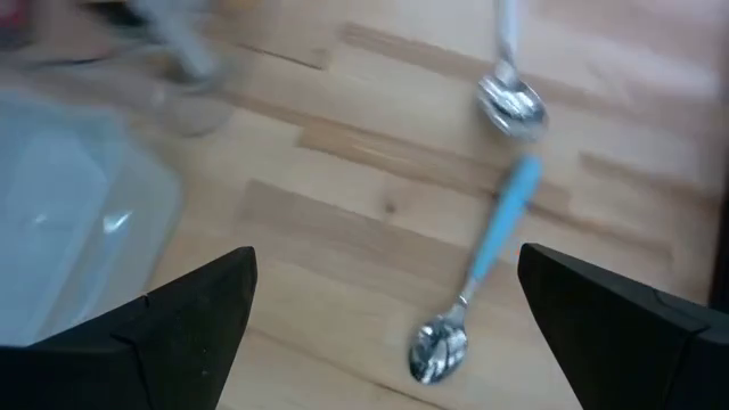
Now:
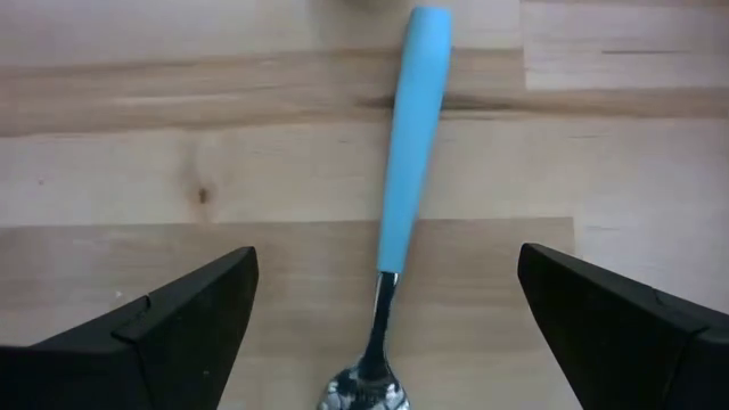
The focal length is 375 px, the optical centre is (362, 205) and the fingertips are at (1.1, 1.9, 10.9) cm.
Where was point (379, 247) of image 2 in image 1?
[474, 265]
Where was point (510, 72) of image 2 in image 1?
[561, 199]
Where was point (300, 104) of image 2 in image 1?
[450, 179]
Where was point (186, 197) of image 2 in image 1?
[381, 207]
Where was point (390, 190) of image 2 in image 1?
[487, 239]
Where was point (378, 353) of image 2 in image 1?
[455, 316]
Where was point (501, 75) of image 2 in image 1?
[556, 199]
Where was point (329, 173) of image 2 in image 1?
[455, 219]
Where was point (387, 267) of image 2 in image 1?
[476, 276]
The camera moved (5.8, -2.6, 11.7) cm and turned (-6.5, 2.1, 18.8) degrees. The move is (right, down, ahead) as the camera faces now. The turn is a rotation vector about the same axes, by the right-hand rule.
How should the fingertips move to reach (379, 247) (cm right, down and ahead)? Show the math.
In image 1: (474, 265)
Lens distortion: small
Corrected for the turn = (474, 265) rotated by (6.5, -2.1, -18.8) degrees = (465, 186)
Parallax in x = 465 − 379 = 86 px
Pixels from centre = 465 − 362 = 103 px
Depth = (focal length × move right − pixels from centre × move ahead) ÷ parallax = (375 × 5.8 − 103 × 11.7) ÷ 86 = (2175 − 1205.1) ÷ 86 = 969.9 ÷ 86 = 11.3 cm
Right of the camera = (x − centre x) × depth ÷ focal length = (379 − 362) × 11.3 ÷ 375 = 0.5 cm
Down from the camera = (y − centre y) × depth ÷ focal length = (247 − 205) × 11.3 ÷ 375 = 1.3 cm
Offset = (right, down, depth) − fingertips = (0.5, 1.3, 11.3) − (1.1, 1.9, 10.9) = (-0.6, -0.6, 0.4) cm
If I closed now, would that point be between the fingertips? maybe
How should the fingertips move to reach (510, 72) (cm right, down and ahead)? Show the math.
In image 1: (561, 199)
Lens distortion: small
Corrected for the turn = (561, 199) rotated by (6.5, -2.1, -18.8) degrees = (528, 96)
Parallax in y = 96 − 72 = 24 px
Pixels from centre = 96 − 205 = -109 px
Depth = (focal length × move down − pixels from centre × move ahead) ÷ parallax = (375 × (-2.6) − (-109) × 11.7) ÷ 24 = (-975 − (-1275.3)) ÷ 24 = 300.3 ÷ 24 = 12.5 cm
Right of the camera = (x − centre x) × depth ÷ focal length = (510 − 362) × 12.5 ÷ 375 = 4.9 cm
Down from the camera = (y − centre y) × depth ÷ focal length = (72 − 205) × 12.5 ÷ 375 = -4.4 cm
Offset = (right, down, depth) − fingertips = (4.9, -4.4, 12.5) − (1.1, 1.9, 10.9) = (3.8, -6.3, 1.6) cm
If I closed now, would that point be between the fingertips? no
